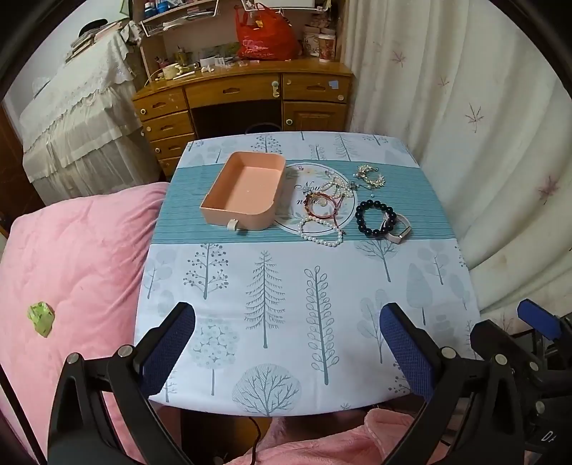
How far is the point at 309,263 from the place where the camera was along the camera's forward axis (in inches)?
14.70

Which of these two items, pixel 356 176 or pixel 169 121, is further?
pixel 169 121

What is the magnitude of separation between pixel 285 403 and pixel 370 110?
3.075 ft

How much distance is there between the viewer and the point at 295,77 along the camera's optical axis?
84.2cm

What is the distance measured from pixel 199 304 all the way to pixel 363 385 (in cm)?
29.1

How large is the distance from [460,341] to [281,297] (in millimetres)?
351

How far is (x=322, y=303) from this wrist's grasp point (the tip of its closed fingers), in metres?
0.224

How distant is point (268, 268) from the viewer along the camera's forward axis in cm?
37.1

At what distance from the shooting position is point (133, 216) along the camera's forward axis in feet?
1.970

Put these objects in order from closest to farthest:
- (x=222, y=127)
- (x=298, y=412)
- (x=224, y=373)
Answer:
(x=298, y=412), (x=224, y=373), (x=222, y=127)

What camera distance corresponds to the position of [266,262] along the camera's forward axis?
376 mm

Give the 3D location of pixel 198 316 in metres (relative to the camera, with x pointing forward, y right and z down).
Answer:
(0.327, -0.141, 0.121)

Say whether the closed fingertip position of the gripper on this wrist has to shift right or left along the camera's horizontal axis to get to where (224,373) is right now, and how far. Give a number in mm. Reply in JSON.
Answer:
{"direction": "left", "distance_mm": 90}

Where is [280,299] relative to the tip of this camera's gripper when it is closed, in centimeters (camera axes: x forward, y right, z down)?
(21.1, -0.7, 5.6)

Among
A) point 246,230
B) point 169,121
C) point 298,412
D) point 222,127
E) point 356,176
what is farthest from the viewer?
point 222,127

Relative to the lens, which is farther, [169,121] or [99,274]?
[169,121]

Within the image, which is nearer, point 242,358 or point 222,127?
point 242,358

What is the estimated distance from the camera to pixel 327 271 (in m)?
0.366

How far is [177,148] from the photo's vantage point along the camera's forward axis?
3.824 feet

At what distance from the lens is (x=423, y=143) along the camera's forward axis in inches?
20.46

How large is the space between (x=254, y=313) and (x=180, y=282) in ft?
0.479

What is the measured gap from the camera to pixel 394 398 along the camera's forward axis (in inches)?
9.84

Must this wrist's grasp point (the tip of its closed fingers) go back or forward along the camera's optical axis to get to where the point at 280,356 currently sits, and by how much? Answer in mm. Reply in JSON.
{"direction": "forward", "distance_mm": 165}

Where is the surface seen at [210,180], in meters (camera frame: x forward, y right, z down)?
(0.487, -0.176, -0.146)

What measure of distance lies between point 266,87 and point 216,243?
2.954 feet

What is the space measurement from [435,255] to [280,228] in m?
0.323

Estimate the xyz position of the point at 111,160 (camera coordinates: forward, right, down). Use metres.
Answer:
(1.017, -1.115, -0.524)
